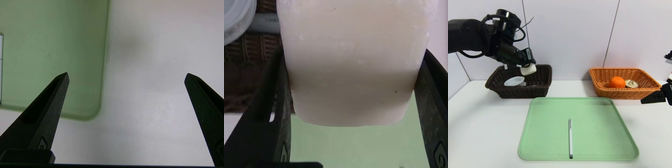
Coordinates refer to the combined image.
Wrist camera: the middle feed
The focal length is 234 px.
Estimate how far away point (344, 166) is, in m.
0.31
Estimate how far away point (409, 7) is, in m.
0.08
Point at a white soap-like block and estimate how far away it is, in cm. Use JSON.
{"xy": [353, 35], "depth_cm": 8.6}
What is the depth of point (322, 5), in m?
0.08
